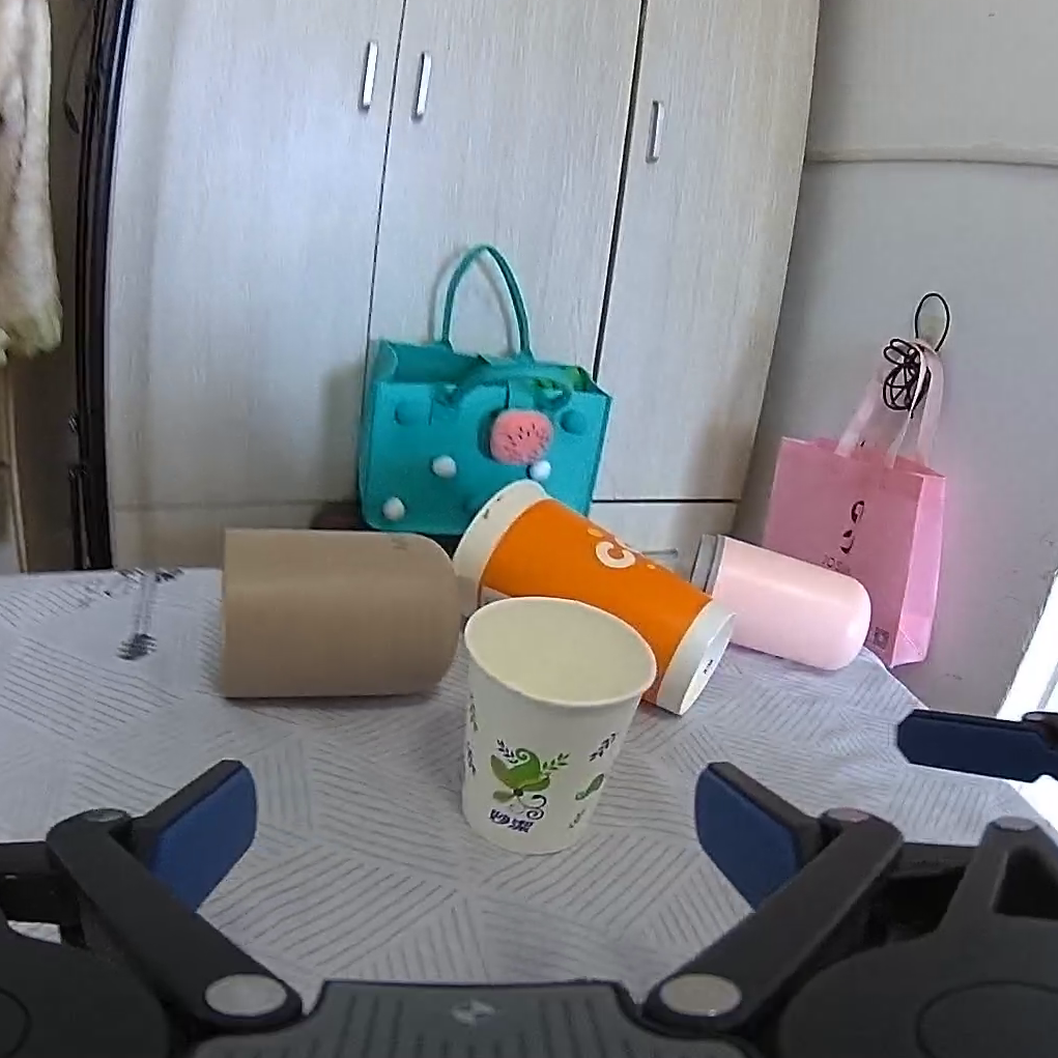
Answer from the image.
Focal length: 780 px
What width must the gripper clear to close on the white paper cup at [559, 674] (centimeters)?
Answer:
The width across the white paper cup at [559, 674] works out to 6 cm.
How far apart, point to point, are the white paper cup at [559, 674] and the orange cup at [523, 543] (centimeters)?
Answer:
Measured in 3D, the distance from the white paper cup at [559, 674] to the orange cup at [523, 543] is 13 cm.
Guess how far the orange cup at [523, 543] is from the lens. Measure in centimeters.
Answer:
The range from the camera to the orange cup at [523, 543] is 39 cm.
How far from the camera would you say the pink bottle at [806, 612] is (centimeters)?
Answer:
Measured from the camera, the pink bottle at [806, 612] is 43 cm away.
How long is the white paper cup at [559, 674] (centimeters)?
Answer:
The longest visible dimension of the white paper cup at [559, 674] is 10 cm.
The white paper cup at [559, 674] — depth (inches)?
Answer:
Along the camera's viewing axis, the white paper cup at [559, 674] is 11 in out.
